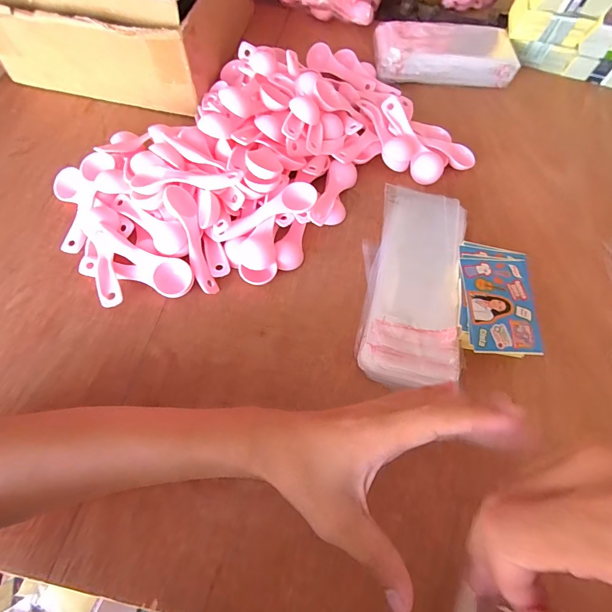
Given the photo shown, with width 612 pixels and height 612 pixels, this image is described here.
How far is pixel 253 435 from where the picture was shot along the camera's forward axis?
0.767 feet

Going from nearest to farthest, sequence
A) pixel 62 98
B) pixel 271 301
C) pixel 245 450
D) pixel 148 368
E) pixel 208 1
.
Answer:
pixel 245 450 < pixel 148 368 < pixel 271 301 < pixel 208 1 < pixel 62 98

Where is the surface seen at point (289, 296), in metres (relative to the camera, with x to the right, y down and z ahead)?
(-0.017, -0.010, 0.369)

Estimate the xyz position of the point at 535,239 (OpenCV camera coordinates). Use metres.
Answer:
(0.274, -0.080, 0.427)

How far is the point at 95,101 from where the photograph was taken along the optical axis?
19.48 inches

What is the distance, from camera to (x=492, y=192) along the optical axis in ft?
1.490

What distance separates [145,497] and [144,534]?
2.6 cm

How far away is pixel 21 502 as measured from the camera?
0.750 feet

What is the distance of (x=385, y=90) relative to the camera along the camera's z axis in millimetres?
511

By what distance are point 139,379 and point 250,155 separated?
0.235m

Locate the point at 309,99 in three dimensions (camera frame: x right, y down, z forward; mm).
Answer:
(4, -233, 404)

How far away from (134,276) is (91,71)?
29.3 centimetres

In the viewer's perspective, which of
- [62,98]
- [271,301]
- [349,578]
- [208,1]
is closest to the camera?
[349,578]

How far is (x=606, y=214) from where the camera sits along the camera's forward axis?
1.467 feet

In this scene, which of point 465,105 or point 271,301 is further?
point 465,105

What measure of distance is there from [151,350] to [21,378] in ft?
0.370

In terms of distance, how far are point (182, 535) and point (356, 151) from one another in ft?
1.412

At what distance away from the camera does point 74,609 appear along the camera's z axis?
0.712 metres

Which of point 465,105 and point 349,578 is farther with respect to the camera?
point 465,105

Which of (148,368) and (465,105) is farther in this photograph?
(465,105)

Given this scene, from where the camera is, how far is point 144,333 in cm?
34.5

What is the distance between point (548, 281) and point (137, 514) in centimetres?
46.3

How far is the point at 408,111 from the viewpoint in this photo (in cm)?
47.5
